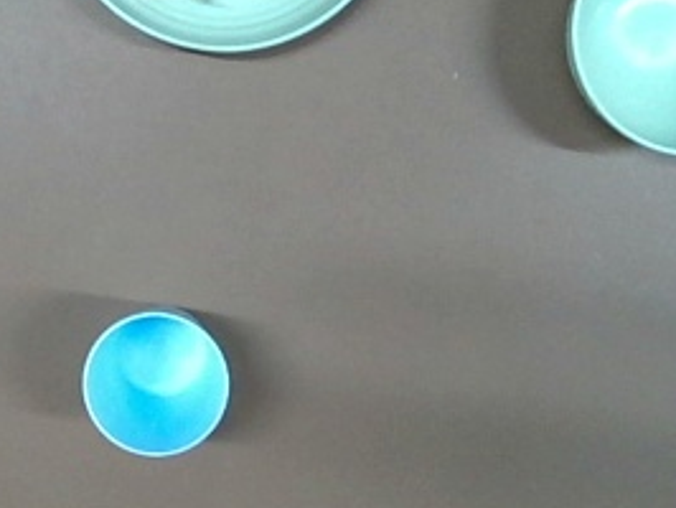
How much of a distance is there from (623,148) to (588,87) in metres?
0.070

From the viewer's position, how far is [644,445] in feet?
2.077

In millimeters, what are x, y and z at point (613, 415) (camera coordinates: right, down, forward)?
(161, 96, 628)

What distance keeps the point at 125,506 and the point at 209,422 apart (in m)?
0.111

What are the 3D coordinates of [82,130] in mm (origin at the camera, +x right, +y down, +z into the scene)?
(-151, -73, 567)

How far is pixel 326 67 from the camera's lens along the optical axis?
0.581m

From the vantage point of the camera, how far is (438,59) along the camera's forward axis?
1.935ft

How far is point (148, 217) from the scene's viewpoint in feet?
1.897

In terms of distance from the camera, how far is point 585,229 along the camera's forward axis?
61.3 cm

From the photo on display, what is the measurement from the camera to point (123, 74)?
56.6 cm

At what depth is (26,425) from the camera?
0.583m

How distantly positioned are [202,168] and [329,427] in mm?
175

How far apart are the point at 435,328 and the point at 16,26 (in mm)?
307

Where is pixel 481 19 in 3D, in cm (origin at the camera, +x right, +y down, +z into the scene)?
(8.0, -13.6, 59.0)

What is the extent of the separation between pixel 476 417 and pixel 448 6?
24.4 cm

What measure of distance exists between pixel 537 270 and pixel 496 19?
0.149m

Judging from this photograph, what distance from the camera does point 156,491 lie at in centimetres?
59.8

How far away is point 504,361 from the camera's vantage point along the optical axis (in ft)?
2.021
